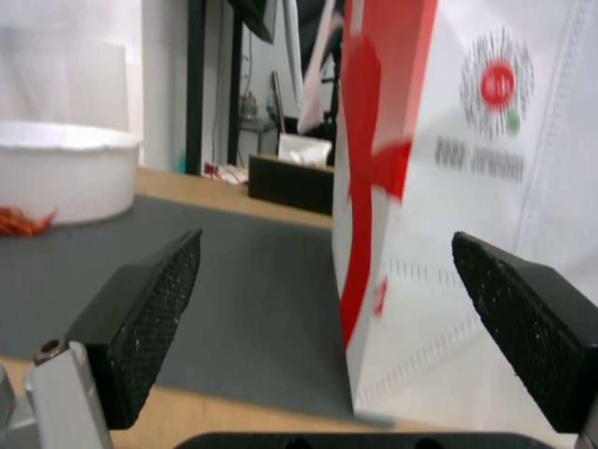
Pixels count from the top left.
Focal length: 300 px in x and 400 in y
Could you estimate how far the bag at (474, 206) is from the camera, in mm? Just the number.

171

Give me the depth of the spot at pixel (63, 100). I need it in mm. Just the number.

804

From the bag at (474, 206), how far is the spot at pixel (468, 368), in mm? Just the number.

79

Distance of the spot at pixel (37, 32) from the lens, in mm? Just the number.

768

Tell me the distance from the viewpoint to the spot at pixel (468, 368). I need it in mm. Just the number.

189

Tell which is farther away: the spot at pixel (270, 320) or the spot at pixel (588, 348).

spot at pixel (270, 320)

